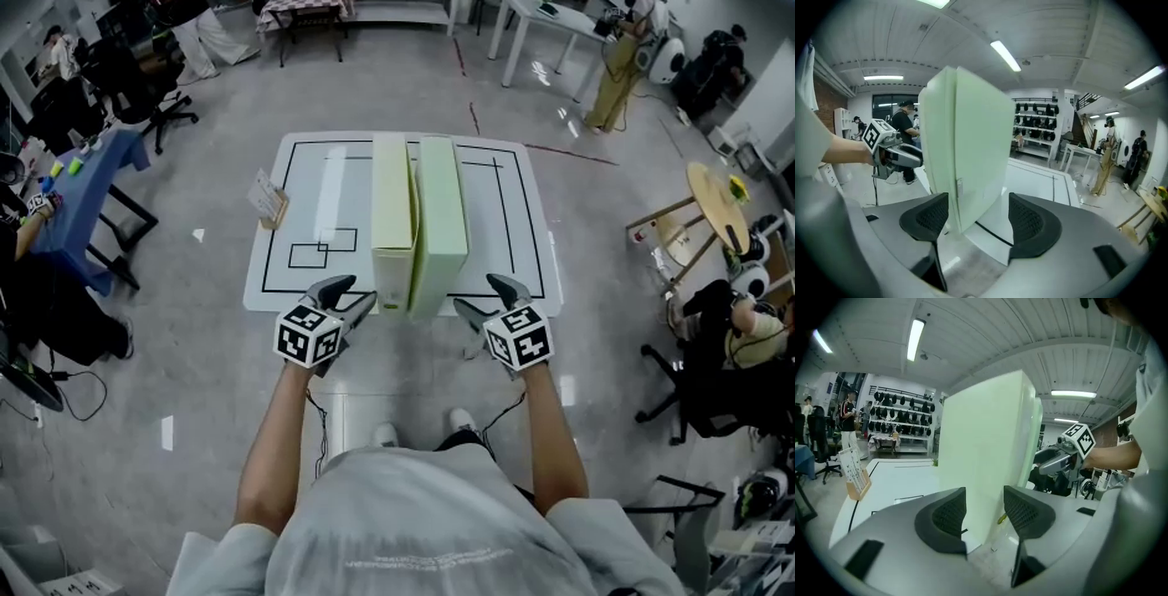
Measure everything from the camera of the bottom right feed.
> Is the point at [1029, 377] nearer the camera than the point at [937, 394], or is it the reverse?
point at [1029, 377]
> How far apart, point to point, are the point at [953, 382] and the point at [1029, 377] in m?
2.69
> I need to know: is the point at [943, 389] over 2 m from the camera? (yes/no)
Yes.
